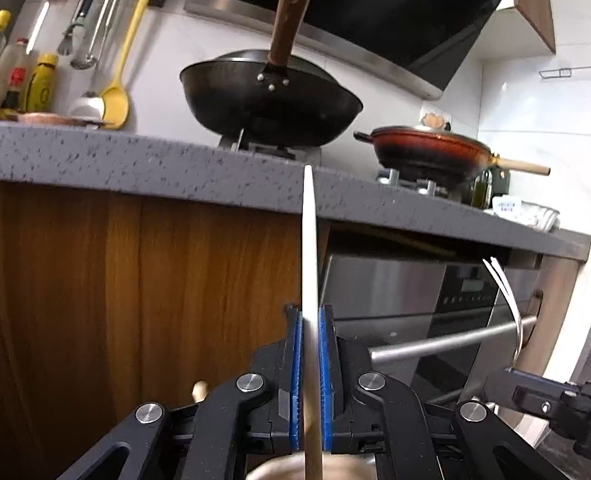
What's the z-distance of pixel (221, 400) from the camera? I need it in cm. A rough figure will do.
~7 cm
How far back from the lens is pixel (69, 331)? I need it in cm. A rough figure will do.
~24 cm
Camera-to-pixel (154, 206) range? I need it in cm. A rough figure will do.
~26 cm
